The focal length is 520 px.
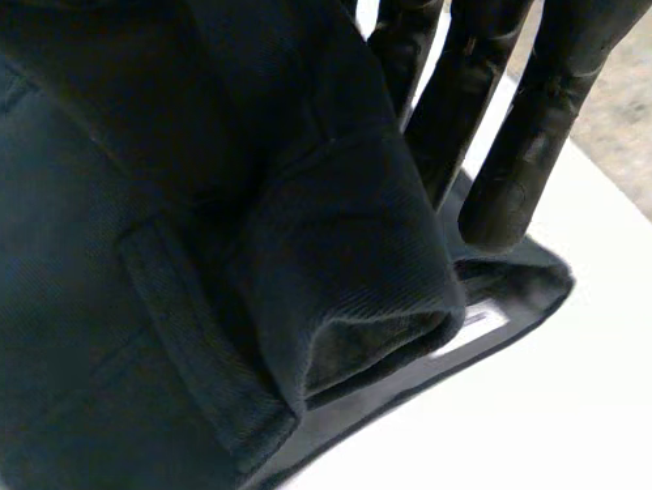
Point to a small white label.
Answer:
(477, 322)

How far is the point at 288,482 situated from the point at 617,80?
0.59 metres

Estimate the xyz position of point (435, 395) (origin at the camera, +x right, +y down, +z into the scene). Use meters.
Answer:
(0.049, 0.067, 0.228)

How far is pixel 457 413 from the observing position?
0.23m

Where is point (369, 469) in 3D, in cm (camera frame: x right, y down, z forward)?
(1.6, 8.2, 18.8)

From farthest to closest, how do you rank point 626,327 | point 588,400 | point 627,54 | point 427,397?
point 627,54
point 626,327
point 588,400
point 427,397

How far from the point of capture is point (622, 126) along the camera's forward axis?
22.79 inches

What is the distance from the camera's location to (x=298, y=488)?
0.17 metres

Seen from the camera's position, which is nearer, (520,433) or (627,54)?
(520,433)

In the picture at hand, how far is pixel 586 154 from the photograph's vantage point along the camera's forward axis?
611 millimetres

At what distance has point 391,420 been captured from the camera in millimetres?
207

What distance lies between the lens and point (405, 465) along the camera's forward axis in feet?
0.65

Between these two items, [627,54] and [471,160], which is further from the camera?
[627,54]

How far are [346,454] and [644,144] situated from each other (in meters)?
0.55

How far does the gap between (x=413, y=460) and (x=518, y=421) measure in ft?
0.24

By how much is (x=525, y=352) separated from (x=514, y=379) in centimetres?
2.7

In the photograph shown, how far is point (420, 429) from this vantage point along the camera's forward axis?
0.694 feet

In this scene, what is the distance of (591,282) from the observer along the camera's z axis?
383mm
